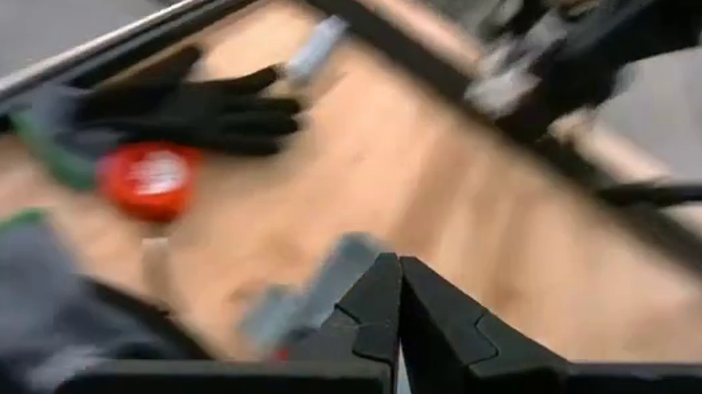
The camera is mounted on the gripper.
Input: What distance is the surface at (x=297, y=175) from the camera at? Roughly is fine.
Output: The surface at (x=297, y=175) sits about 40 cm away.
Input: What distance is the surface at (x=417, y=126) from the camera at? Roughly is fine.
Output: The surface at (x=417, y=126) sits about 51 cm away.
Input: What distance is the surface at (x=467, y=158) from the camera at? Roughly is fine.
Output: The surface at (x=467, y=158) sits about 51 cm away.
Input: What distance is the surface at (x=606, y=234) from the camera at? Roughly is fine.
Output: The surface at (x=606, y=234) sits about 54 cm away.
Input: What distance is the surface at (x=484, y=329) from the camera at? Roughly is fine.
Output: The surface at (x=484, y=329) sits about 7 cm away.
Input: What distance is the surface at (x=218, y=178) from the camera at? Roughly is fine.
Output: The surface at (x=218, y=178) sits about 36 cm away.
